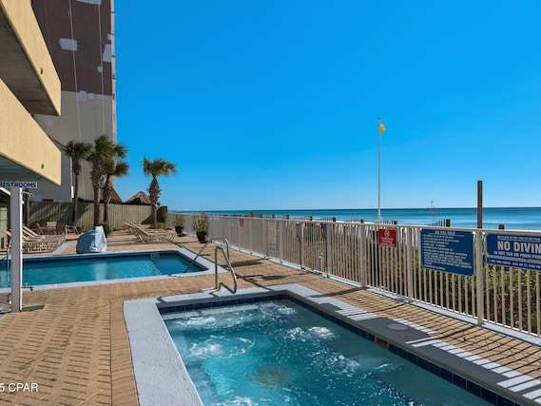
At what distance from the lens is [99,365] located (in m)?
3.16

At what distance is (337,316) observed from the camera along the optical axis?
183 inches

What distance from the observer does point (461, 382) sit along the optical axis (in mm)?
2960

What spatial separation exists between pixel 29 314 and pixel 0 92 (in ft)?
9.51

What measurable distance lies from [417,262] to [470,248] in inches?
54.1

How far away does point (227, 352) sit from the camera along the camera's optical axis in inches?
166

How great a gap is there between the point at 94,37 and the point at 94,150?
10.1 meters

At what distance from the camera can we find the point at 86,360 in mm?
3271

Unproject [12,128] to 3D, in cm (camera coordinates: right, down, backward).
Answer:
(-322, -93, -445)

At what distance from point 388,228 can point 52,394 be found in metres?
4.47

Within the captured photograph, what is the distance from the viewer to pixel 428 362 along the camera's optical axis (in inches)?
130

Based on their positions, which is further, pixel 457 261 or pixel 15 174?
pixel 15 174

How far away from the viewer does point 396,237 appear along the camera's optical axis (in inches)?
204

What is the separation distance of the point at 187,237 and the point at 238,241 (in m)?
6.34

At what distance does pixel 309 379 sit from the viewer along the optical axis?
137 inches

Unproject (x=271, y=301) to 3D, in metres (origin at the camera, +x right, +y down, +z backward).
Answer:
(0.02, 1.65, -5.89)

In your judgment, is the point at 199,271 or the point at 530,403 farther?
the point at 199,271

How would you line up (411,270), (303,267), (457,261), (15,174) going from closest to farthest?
(457,261) < (411,270) < (15,174) < (303,267)

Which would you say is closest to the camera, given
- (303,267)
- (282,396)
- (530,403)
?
(530,403)

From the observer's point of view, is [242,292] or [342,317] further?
[242,292]

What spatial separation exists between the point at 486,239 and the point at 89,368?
4220 mm

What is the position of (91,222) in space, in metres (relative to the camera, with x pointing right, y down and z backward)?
(-11.69, 1.25, -23.24)

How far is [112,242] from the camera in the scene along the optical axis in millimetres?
15429
